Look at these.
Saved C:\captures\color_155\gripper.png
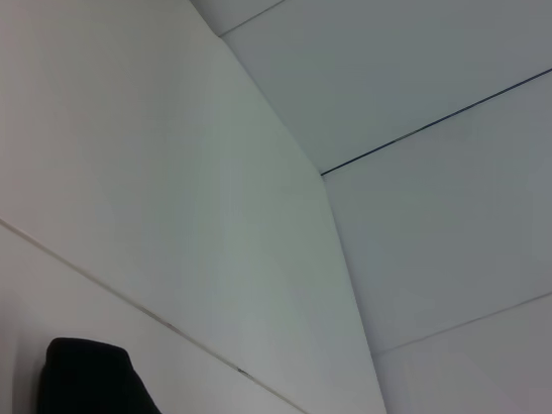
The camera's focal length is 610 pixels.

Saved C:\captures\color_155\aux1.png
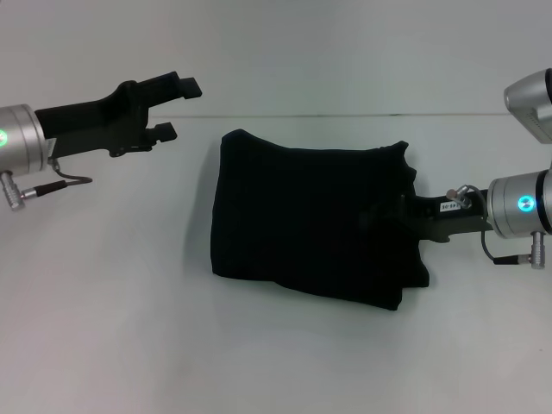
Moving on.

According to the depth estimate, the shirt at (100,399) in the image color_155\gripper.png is 30.4cm from the camera.
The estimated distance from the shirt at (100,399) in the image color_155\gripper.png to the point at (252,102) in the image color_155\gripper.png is 70.0cm.
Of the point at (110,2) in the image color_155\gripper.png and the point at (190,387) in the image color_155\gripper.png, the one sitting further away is the point at (110,2) in the image color_155\gripper.png.
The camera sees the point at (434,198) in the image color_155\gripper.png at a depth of 106.9cm.
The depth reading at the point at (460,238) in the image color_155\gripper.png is 101.0cm.
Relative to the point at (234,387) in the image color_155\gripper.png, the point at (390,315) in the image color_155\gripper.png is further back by 49.1cm.
